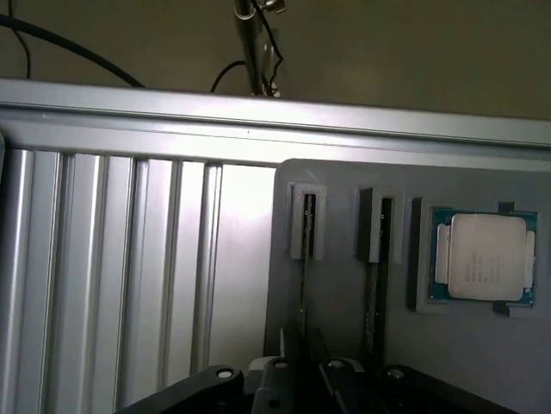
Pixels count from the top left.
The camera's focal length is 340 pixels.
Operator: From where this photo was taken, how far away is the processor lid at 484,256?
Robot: About 16.5 cm
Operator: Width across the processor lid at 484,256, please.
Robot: About 3.9 cm
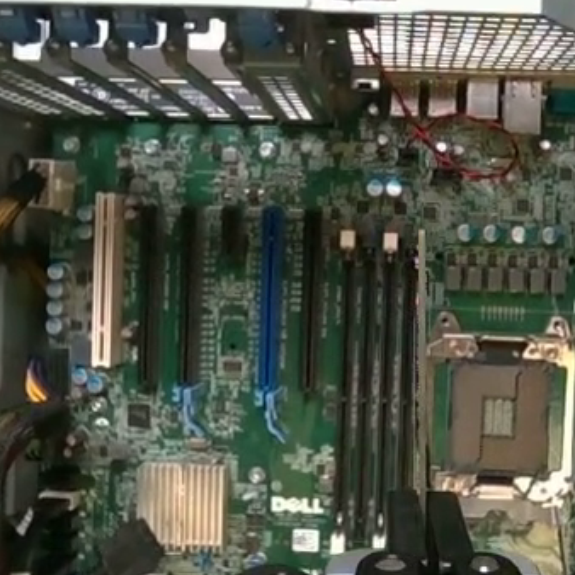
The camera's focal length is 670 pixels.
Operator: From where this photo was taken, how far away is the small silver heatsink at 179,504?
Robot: About 33.7 cm
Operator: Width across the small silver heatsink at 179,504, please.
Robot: About 4.5 cm
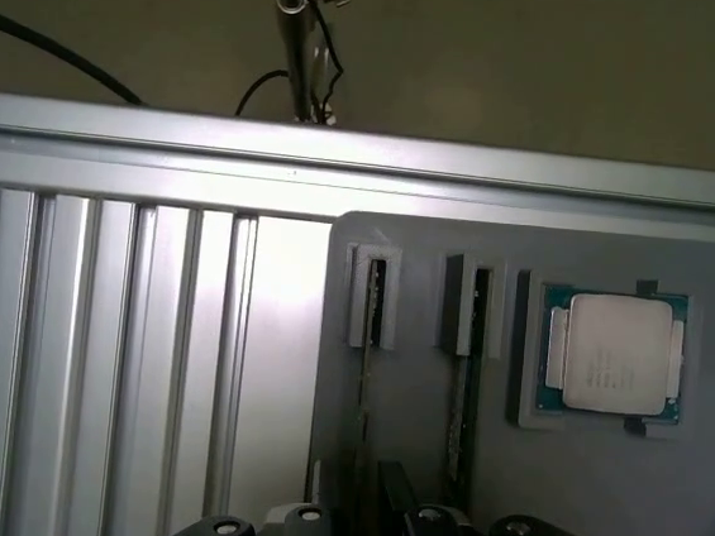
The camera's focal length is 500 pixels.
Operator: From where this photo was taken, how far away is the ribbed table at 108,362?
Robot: About 19.7 cm
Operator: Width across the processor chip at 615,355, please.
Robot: About 5.2 cm
